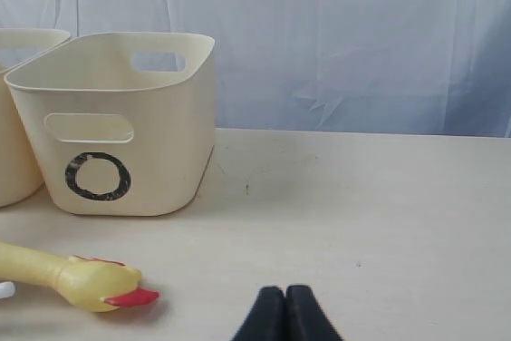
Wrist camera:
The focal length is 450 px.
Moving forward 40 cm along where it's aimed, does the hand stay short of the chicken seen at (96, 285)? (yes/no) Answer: No.
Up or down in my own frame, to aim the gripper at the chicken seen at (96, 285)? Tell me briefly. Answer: You'd move down.
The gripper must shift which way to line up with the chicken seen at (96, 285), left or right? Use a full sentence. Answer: In this image, the chicken seen at (96, 285) sits on the gripper's left.
